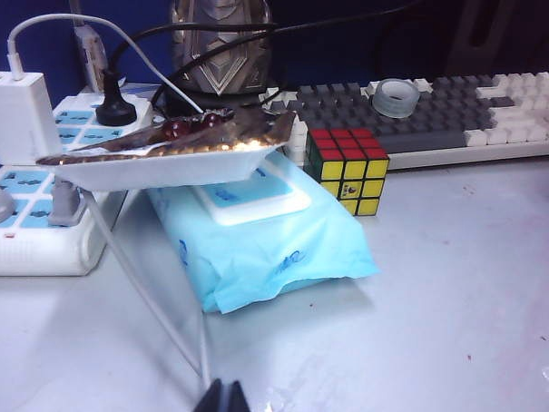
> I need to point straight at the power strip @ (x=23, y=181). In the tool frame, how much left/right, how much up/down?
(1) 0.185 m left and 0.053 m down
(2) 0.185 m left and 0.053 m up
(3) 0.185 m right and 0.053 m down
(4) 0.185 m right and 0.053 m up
1
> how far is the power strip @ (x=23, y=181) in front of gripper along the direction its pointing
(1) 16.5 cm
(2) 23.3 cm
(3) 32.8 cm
2
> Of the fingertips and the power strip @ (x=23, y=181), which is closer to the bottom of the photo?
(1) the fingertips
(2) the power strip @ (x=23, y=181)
1
